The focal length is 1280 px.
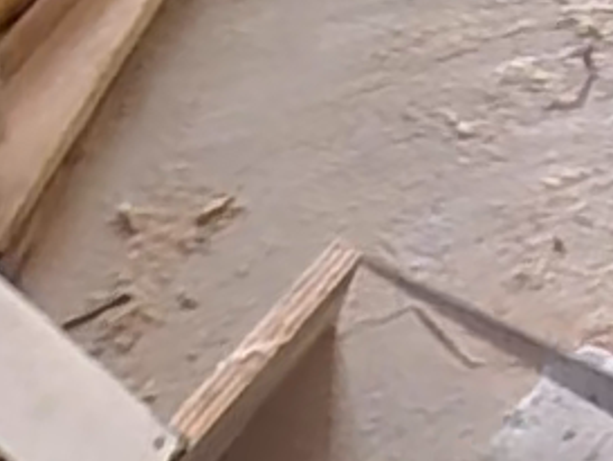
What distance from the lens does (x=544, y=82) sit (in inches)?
36.86

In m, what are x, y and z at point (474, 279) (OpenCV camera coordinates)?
(0.110, 0.032, 0.851)

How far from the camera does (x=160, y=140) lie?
929 millimetres

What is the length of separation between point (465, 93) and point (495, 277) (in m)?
0.15

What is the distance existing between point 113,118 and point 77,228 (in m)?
0.10

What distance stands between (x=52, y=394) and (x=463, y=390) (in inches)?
10.54

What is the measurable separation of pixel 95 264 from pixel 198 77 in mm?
177

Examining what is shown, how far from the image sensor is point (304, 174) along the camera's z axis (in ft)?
2.97

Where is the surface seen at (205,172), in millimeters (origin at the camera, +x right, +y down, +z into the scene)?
(-72, -42, 913)

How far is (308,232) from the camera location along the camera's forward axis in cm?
88.0

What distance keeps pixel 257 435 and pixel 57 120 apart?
0.881 ft

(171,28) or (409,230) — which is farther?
(171,28)

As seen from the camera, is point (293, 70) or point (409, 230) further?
point (293, 70)

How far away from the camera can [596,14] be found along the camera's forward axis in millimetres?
967

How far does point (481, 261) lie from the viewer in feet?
2.81

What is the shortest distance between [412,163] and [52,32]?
28.5cm

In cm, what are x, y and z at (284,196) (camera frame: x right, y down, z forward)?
(-1.6, -2.4, 89.5)

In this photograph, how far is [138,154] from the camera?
3.032ft

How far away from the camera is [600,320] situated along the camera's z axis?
834 mm

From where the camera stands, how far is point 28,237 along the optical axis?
2.864 ft
